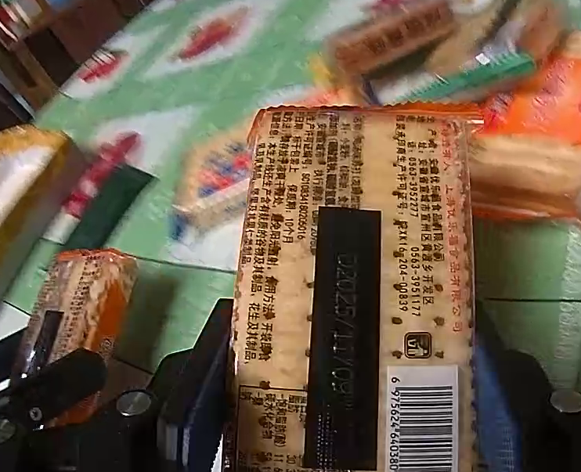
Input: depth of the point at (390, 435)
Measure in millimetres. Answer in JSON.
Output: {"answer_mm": 91}
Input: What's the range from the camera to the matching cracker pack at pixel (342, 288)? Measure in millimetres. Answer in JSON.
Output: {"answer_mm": 104}
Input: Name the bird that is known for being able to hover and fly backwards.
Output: The hummingbird
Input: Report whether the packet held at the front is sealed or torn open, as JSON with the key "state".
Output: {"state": "sealed"}
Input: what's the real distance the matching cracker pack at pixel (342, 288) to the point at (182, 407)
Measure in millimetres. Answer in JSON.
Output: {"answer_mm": 43}
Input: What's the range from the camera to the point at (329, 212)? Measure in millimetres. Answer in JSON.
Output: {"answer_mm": 111}
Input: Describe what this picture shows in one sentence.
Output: A black gripper holds up a clear-wrapped pack of crackers with Chinese text and a barcode, above a green and white floral surface scattered with other packaged snacks.
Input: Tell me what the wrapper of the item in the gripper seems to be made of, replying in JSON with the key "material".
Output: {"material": "clear plastic film"}
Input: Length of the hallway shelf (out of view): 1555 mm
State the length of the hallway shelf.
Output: 1555 mm
